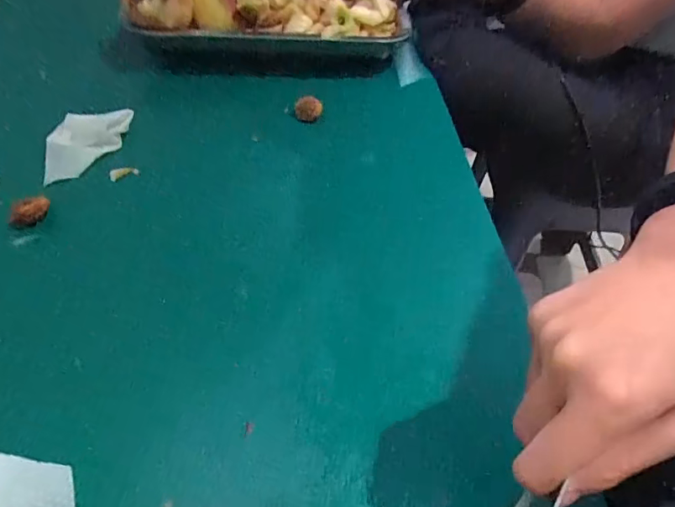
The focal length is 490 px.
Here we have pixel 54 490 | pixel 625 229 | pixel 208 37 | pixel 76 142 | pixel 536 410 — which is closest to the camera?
pixel 536 410

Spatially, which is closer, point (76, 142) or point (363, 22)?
point (76, 142)

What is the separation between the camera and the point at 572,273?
1.369 metres

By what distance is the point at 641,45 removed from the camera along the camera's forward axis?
2.069 feet

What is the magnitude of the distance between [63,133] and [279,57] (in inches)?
9.69

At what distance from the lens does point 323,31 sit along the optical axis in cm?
54.6

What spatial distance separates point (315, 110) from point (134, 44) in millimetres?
223

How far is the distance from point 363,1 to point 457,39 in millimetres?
143

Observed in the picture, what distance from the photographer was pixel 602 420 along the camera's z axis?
17.3cm

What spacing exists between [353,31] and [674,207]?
0.427 metres

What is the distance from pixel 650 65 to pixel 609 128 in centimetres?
10.7

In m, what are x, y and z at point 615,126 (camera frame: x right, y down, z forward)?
(0.426, -0.195, 0.745)

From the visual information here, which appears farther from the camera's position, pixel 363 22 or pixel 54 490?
pixel 363 22

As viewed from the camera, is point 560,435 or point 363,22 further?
point 363,22

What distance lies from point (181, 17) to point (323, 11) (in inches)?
6.44

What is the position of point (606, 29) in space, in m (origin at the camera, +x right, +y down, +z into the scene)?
(0.332, -0.276, 0.600)

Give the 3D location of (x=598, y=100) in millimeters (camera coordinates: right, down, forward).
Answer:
(378, -222, 706)

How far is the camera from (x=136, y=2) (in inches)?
20.52

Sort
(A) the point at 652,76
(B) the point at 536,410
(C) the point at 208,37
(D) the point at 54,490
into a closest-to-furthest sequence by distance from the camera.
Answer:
(B) the point at 536,410, (D) the point at 54,490, (C) the point at 208,37, (A) the point at 652,76

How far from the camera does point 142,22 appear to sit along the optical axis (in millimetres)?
530

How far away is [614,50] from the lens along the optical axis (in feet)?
2.078

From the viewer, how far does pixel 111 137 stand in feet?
1.540

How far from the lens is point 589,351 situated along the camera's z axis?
185 millimetres
